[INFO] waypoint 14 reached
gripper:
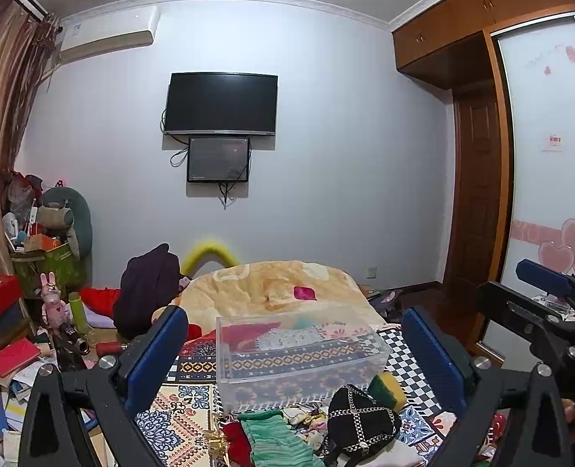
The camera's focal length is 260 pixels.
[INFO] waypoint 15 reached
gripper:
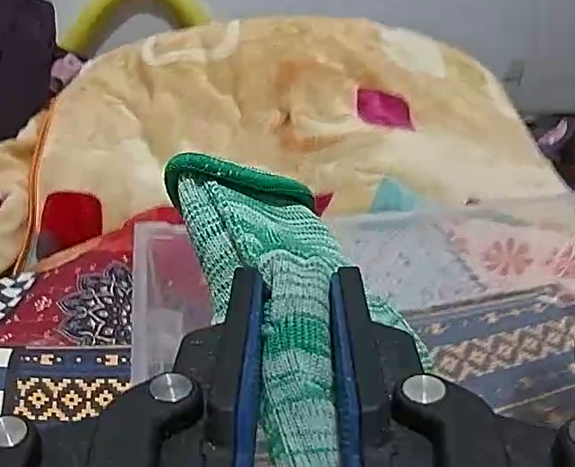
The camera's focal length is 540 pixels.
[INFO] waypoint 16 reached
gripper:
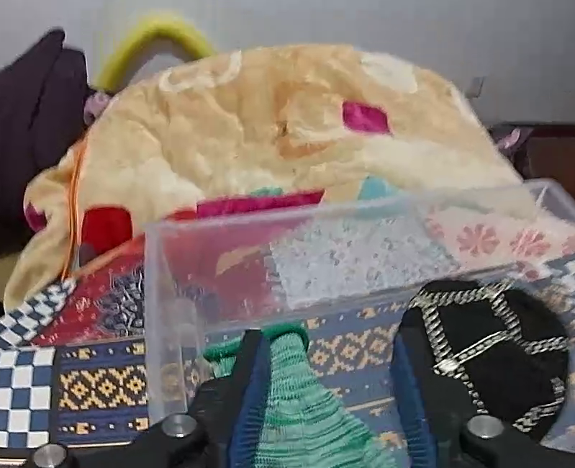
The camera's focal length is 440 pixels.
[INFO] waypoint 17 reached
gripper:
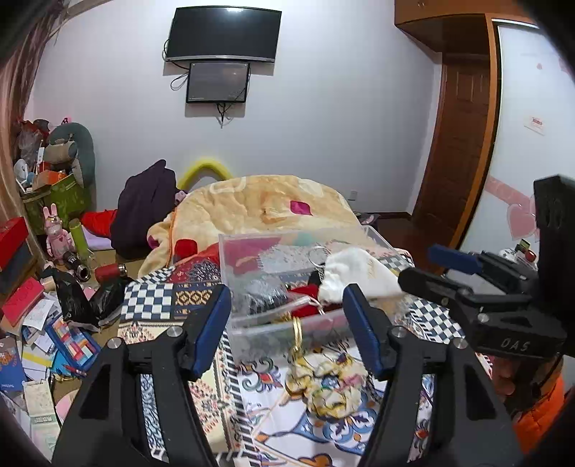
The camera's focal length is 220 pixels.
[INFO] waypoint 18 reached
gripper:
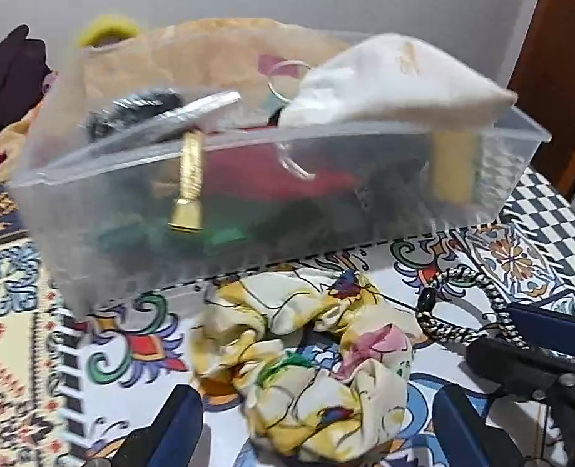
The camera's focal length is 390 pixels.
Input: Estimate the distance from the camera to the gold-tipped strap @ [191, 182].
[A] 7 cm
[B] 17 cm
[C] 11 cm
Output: C
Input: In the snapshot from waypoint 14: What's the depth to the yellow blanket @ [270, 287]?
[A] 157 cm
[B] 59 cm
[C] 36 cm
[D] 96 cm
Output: D
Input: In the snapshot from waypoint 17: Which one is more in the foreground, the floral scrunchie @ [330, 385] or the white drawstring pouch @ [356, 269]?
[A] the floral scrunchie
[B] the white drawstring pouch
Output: A
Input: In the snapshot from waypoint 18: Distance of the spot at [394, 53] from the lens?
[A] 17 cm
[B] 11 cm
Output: A
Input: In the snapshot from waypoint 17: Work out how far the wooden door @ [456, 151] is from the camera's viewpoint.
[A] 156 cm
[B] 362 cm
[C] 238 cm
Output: A
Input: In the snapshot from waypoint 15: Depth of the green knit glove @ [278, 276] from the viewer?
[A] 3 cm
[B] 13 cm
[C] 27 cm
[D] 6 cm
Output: B
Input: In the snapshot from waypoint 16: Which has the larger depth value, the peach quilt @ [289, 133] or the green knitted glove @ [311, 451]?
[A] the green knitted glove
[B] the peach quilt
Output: B
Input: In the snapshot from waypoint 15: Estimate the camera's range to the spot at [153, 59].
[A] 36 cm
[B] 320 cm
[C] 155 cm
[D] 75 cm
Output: D
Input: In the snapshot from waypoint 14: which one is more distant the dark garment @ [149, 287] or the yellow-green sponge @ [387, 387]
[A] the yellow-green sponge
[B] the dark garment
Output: B
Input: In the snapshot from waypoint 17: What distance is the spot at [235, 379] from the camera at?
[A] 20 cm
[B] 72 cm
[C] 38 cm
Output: A
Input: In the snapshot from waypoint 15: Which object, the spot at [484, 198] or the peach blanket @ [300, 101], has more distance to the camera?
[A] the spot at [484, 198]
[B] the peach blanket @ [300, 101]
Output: B
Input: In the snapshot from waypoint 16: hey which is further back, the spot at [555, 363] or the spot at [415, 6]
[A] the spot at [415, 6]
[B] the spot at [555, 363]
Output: A
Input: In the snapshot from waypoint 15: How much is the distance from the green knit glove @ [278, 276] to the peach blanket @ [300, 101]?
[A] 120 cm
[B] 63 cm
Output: B
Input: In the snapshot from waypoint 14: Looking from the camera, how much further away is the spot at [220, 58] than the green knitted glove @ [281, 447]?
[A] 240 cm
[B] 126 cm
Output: B
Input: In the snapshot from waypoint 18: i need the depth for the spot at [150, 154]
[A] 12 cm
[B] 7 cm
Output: A
